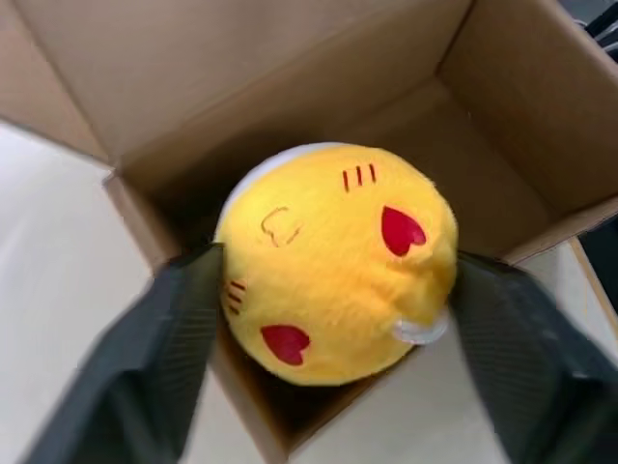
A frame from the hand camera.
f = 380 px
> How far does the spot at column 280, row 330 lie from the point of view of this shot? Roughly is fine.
The camera sees the spot at column 280, row 330 at a depth of 0.09 m.
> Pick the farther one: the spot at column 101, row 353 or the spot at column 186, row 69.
Between the spot at column 101, row 353 and the spot at column 186, row 69, the more distant from the lens is the spot at column 186, row 69.
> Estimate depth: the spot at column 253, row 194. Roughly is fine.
The camera is separated from the spot at column 253, row 194 by 0.10 m.
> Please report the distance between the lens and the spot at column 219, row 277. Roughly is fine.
The camera is separated from the spot at column 219, row 277 by 0.10 m.
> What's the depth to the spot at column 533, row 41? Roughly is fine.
The depth at the spot at column 533, row 41 is 0.13 m.
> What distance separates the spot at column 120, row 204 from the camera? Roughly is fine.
The distance from the camera to the spot at column 120, row 204 is 0.11 m.
